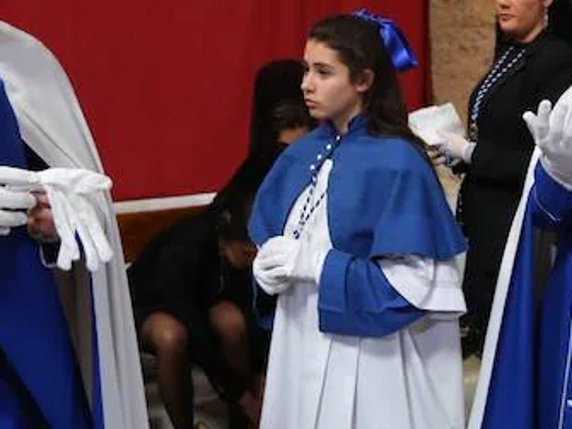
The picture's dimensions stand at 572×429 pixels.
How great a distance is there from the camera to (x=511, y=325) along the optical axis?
2201 millimetres

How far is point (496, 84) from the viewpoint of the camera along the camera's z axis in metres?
2.89

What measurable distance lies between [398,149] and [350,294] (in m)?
0.38

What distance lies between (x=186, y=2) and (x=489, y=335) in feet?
9.65

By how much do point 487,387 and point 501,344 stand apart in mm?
112

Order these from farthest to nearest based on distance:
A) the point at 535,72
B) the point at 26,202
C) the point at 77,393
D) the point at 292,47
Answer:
the point at 292,47 → the point at 535,72 → the point at 77,393 → the point at 26,202

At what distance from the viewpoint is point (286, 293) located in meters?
2.27

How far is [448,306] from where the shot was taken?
6.82 feet

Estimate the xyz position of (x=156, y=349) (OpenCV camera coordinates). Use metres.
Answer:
(-0.51, 0.53, 3.57)

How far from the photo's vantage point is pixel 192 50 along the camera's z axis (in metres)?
4.63

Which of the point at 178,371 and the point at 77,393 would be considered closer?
the point at 77,393

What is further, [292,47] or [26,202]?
[292,47]

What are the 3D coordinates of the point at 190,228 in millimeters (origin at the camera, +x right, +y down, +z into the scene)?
(-414, 50, 3830)

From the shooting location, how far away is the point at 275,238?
2204mm

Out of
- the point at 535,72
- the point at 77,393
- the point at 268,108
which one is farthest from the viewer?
the point at 268,108

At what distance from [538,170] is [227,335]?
1.87 metres

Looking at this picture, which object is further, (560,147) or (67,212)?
(560,147)

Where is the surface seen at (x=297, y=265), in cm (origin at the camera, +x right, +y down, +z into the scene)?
(3, 12, 213)

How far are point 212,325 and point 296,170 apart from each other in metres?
1.54

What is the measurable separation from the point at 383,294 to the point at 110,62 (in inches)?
112

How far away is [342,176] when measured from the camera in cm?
213

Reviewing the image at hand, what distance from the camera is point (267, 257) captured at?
7.17ft

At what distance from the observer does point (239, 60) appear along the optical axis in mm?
4718
